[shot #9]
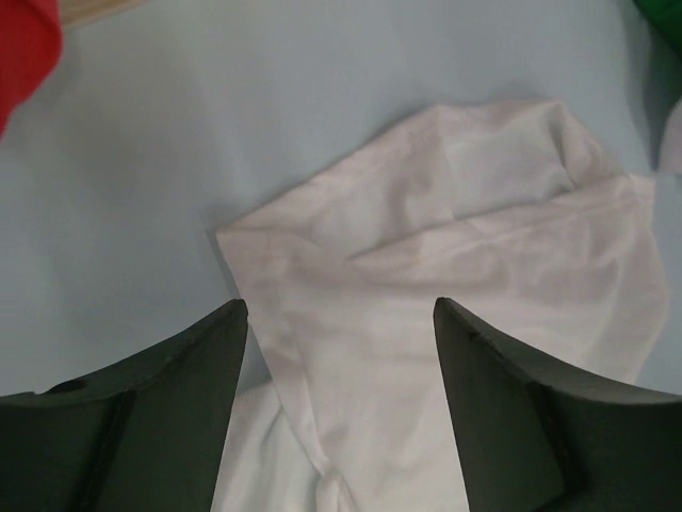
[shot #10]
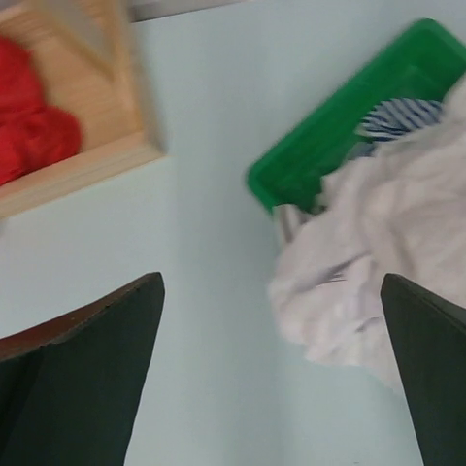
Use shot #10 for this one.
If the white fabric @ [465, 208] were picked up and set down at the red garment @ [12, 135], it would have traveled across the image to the left.
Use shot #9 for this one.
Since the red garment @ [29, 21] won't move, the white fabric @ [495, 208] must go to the left in the image to meet it.
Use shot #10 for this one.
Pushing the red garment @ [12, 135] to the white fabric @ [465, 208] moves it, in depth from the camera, closer
